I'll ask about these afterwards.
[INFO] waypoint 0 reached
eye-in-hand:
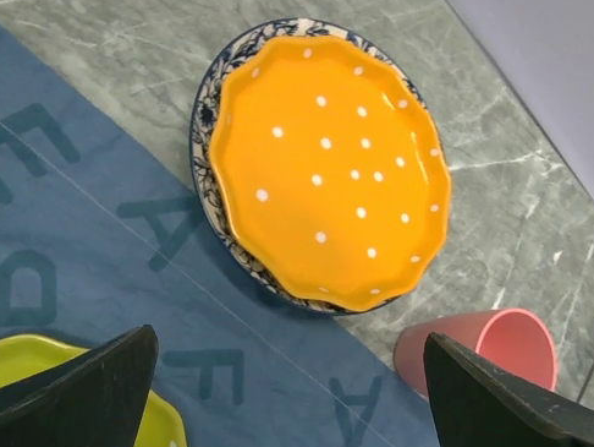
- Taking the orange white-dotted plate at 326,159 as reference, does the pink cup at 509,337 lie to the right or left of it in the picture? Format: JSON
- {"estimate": "right"}
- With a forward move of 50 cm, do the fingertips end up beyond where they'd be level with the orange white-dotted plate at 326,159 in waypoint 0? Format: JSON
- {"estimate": true}
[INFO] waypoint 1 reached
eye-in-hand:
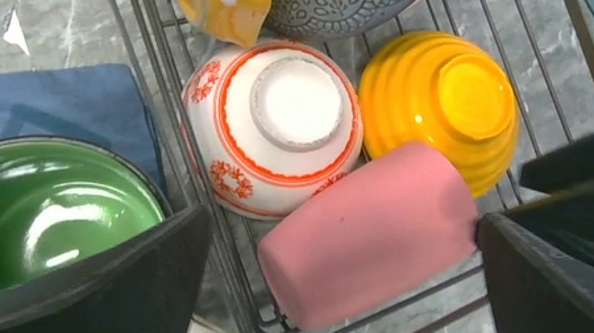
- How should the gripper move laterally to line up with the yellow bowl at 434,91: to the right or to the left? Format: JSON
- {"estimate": "right"}
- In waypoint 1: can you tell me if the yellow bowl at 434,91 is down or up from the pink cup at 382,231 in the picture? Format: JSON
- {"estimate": "up"}
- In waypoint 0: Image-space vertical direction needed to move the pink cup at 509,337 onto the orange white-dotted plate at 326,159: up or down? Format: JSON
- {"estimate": "up"}
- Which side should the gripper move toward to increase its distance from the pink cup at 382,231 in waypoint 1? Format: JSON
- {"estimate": "left"}
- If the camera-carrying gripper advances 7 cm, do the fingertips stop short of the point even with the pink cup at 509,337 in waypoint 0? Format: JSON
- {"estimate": true}
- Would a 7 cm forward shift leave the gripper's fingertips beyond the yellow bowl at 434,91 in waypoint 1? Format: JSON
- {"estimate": false}
